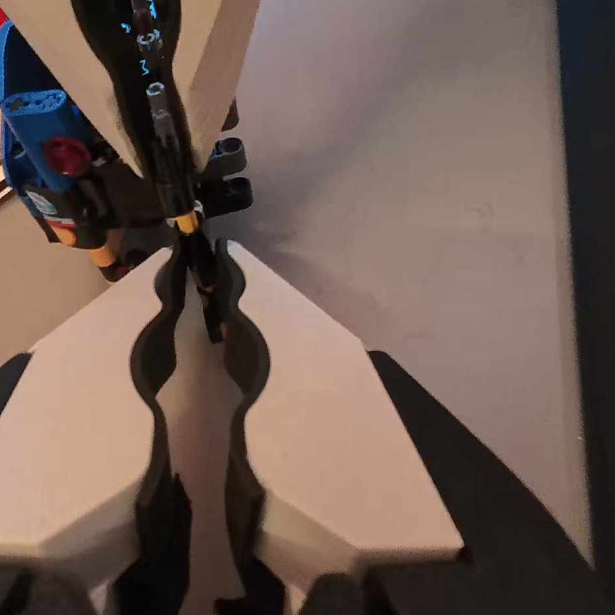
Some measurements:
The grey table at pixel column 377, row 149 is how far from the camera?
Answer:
The depth is 20.9 cm.
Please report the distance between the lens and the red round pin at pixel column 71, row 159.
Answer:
Its depth is about 11.7 cm.
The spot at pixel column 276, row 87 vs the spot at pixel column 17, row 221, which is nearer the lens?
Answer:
Going with the spot at pixel column 17, row 221.
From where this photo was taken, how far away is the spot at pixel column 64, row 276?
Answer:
Estimated at 17.8 cm.
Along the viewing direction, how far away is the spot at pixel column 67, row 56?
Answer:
It's 8.9 cm away.
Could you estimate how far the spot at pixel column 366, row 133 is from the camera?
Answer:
About 21.1 cm from the camera.
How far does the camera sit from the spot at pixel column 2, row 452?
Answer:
Close to 6.8 cm.
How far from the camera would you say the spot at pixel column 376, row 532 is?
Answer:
6.8 cm, roughly.
